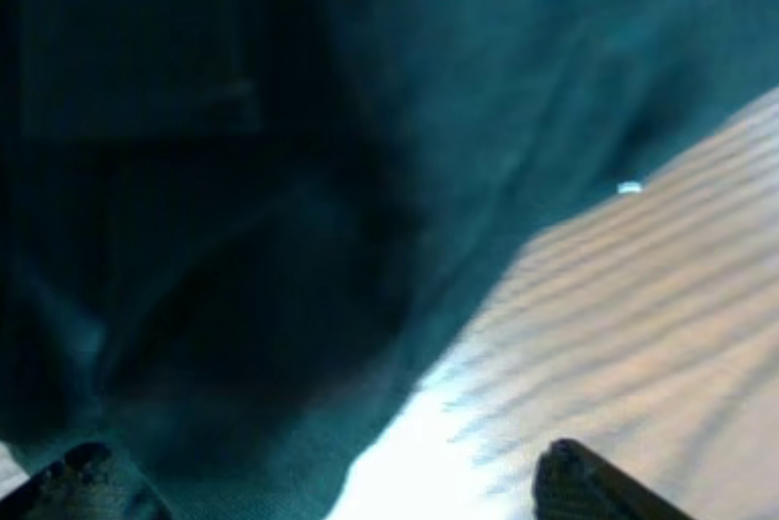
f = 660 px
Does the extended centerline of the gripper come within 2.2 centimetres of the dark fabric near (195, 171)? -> No.
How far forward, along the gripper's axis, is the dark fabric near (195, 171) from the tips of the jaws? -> Around 3.5 centimetres.
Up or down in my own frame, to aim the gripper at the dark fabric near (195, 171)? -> Up.
